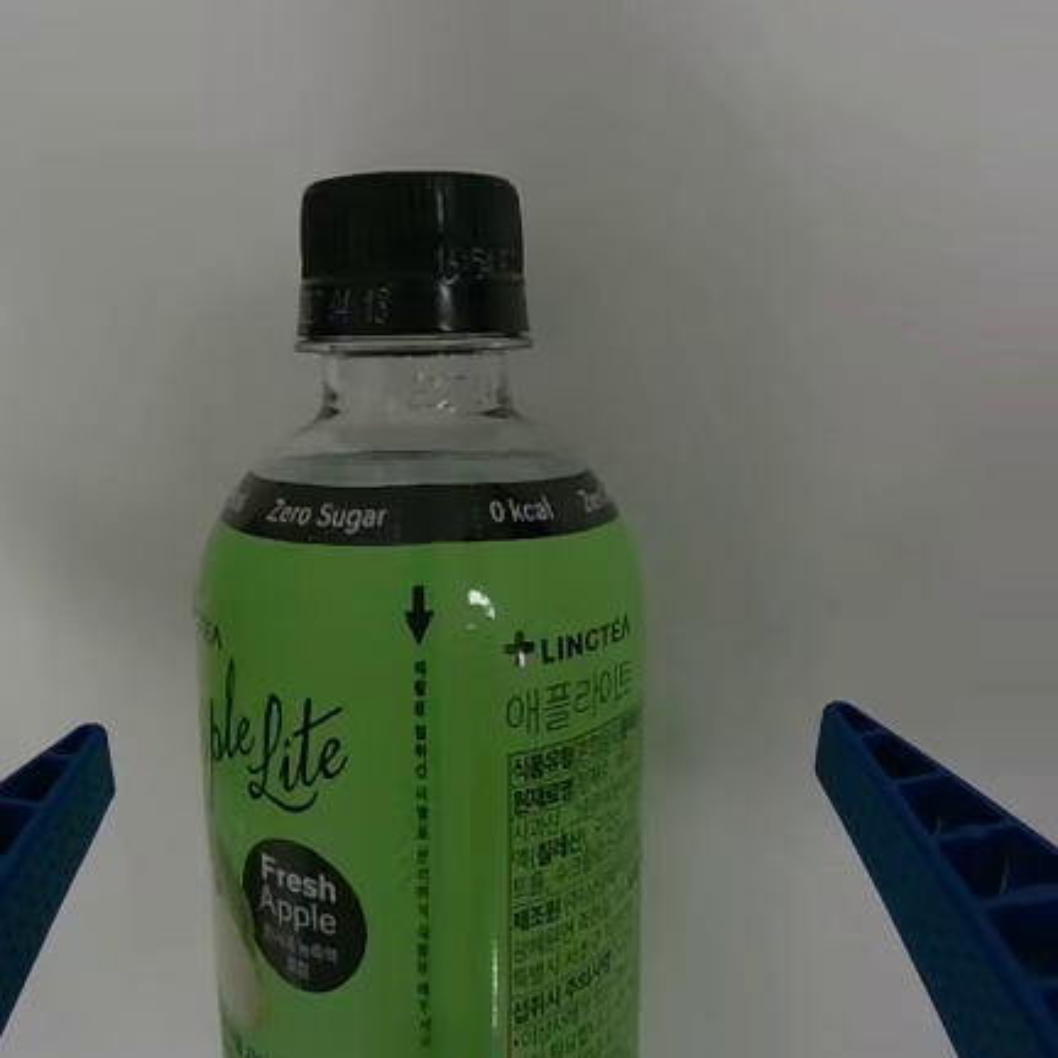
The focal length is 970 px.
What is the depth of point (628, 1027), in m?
0.136
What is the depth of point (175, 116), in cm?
17.2
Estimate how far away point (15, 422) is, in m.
0.190
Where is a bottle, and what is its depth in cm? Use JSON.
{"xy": [434, 760], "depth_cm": 11.1}
